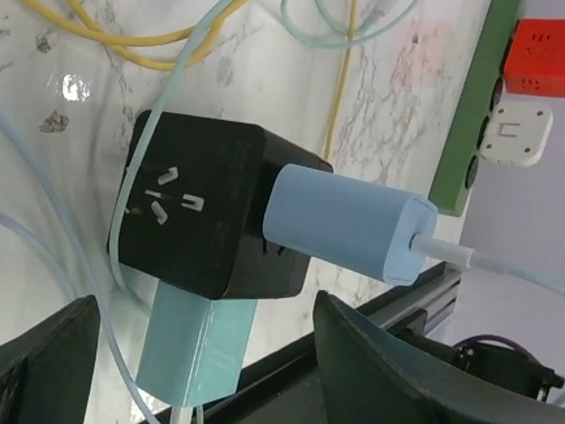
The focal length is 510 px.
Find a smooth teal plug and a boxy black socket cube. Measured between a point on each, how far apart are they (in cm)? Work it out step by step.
Smooth teal plug: at (197, 336), depth ~ 18.0 cm
Boxy black socket cube: at (192, 230), depth ~ 17.5 cm
Offset across the image ~ 3.7 cm
Depth offset = 18.0 - 17.5 = 0.5 cm
Total distance = sqrt(offset across the image**2 + depth offset**2) = sqrt(3.7**2 + 0.5**2) = 3.7 cm
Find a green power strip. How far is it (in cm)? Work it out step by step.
Position in the image: (454, 178)
Edge pixels: (460, 96), (491, 106)
Span in the image = sqrt((491 - 460)**2 + (106 - 96)**2) = 33 px
True span ~ 3.2 cm
Depth = focal length * true span / span in the image = 510 * 3.2 / 33 = 49.5 cm
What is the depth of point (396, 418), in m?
0.082
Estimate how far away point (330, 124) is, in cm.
32.2
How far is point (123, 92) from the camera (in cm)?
18.8
